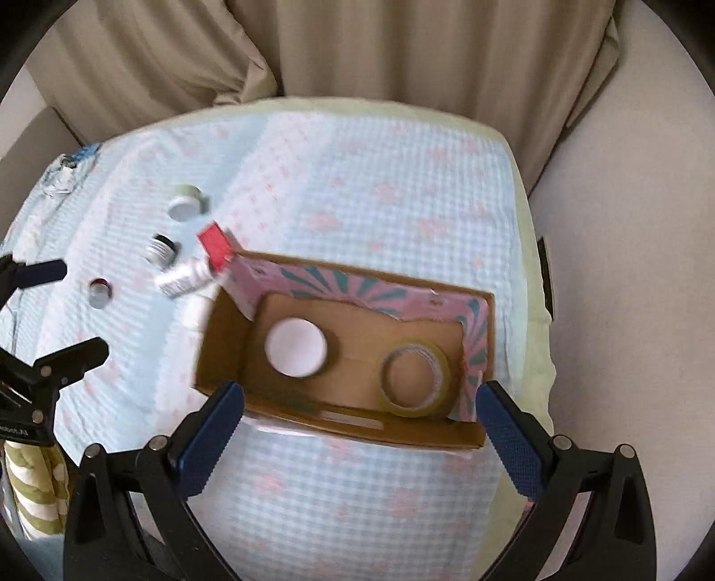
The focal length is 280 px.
A grasp on the white round lid near (296, 347) requires a jaw opening of about 7.3 cm.
From where the picture was taken, the cardboard box near (340, 420) is about 25.3 cm away.
The estimated depth of the white round lid near (296, 347) from the camera is 29.9 cm.
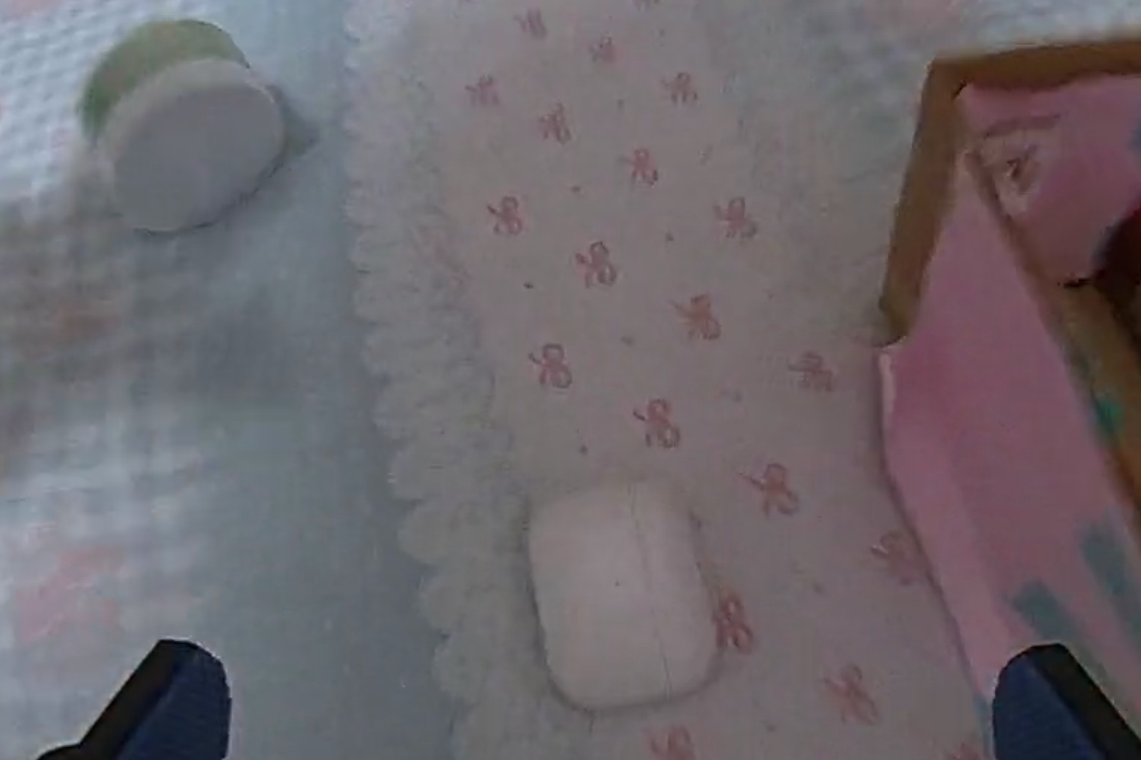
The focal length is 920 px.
A grasp on the white earbud case near (618, 597) requires a jaw opening of about 4.4 cm.
From where the picture was taken, the white earbud case near (618, 597) is about 23.1 cm away.
The estimated depth of the cardboard box near (960, 403) from the camera is 20.7 cm.
